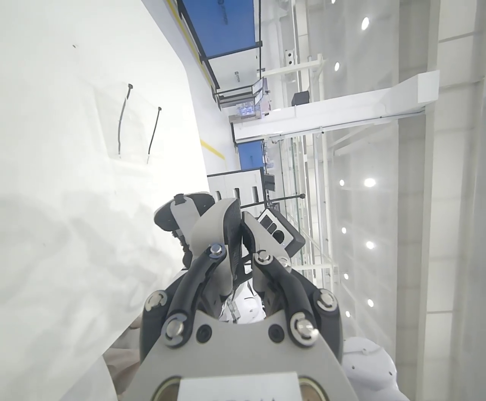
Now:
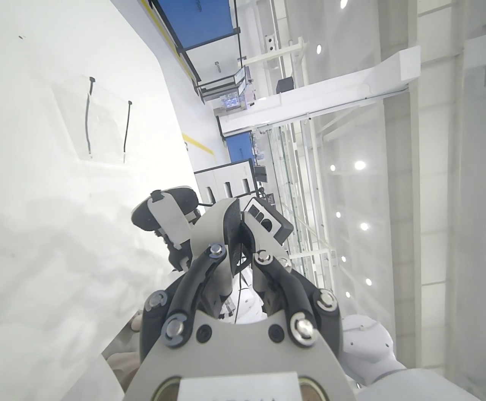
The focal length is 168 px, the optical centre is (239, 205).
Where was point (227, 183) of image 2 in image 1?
[236, 189]
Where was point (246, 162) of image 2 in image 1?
[257, 170]
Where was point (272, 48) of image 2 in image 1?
[290, 62]
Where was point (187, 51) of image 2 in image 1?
[210, 60]
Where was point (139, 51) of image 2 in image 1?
[170, 60]
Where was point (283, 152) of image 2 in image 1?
[292, 162]
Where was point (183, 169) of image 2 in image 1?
[199, 174]
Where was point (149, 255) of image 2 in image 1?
[160, 254]
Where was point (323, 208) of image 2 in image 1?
[329, 222]
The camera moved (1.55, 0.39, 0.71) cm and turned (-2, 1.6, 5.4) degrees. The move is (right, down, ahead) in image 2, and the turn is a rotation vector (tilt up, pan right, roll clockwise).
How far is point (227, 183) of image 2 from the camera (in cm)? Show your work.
Same point in image 1: (236, 189)
Lens distortion: small
With the camera's turn undone = (236, 189) rotated by (2, -1.6, -5.4) degrees = (230, 184)
Disparity in x = 230 - 227 = 3 px, too small to triangulate
Depth by eye ~ 106.3 cm
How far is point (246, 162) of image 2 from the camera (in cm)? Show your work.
Same point in image 1: (257, 170)
Lens distortion: small
With the camera's turn undone = (257, 170) rotated by (2, -1.6, -5.4) degrees = (249, 163)
Disparity in x = 249 - 246 = 3 px, too small to triangulate
Depth by eye ~ 103.8 cm
